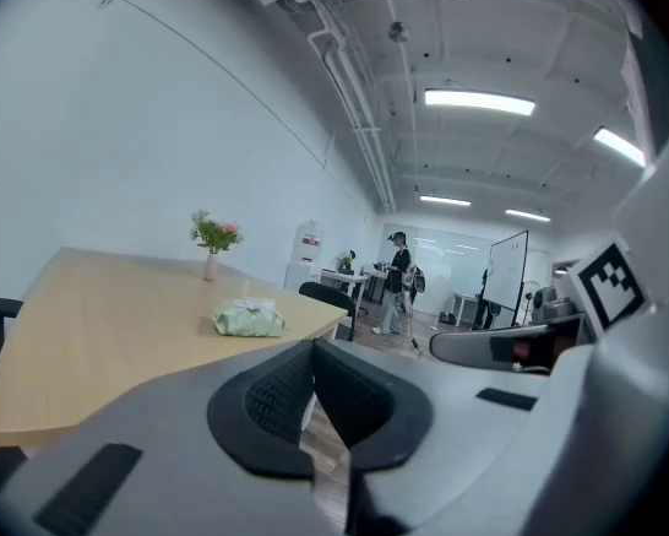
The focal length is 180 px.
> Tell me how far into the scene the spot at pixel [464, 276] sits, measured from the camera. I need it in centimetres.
448.2 centimetres
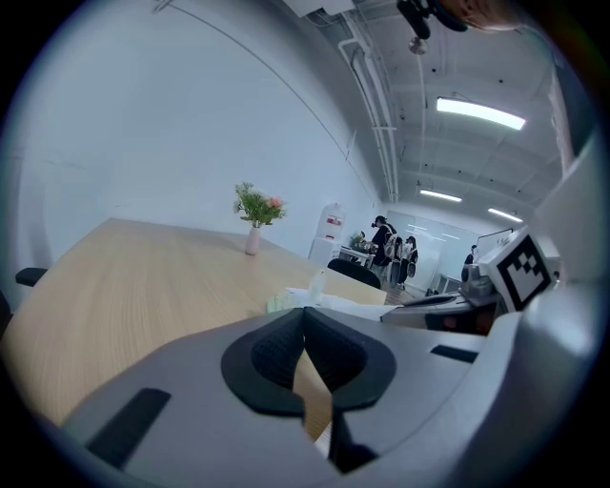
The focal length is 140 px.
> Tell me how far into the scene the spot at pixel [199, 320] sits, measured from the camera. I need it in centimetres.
18.3 centimetres
